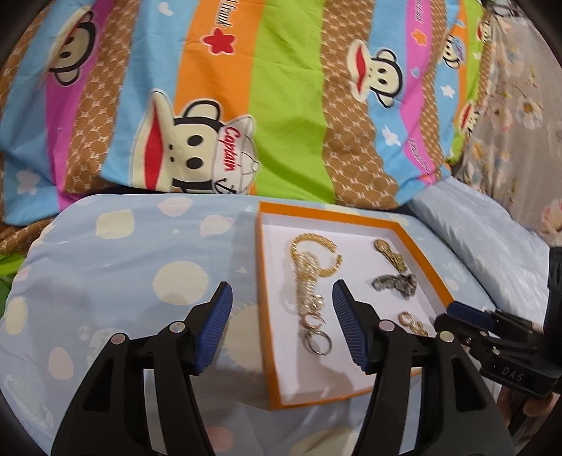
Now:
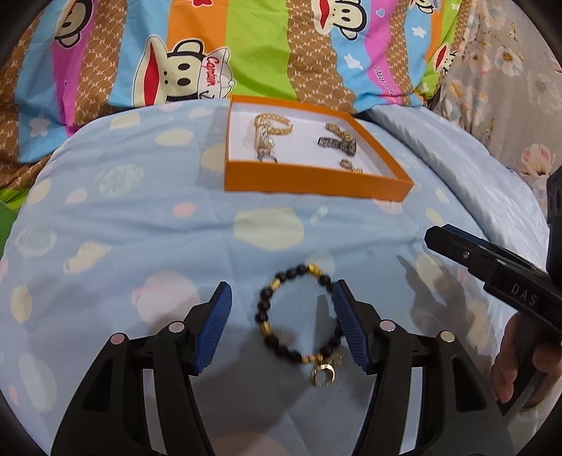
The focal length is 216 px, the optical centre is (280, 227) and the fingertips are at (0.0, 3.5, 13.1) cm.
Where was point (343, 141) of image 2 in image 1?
[399, 277]
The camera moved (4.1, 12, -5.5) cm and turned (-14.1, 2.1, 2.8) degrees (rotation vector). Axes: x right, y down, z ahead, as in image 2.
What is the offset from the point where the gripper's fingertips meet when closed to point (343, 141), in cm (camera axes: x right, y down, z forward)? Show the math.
Match in image 1: (399, 277)
Lens distortion: too large to triangulate
Depth: about 28.4 cm
Right of the camera: about 9.0 cm
Down from the camera: about -12.4 cm
From the fingertips = (right, down, depth) - fingertips = (9.0, -12.4, 28.4) - (0.0, 3.5, 13.1) = (9.0, -15.9, 15.3) cm
Is that point where the fingertips would close? no
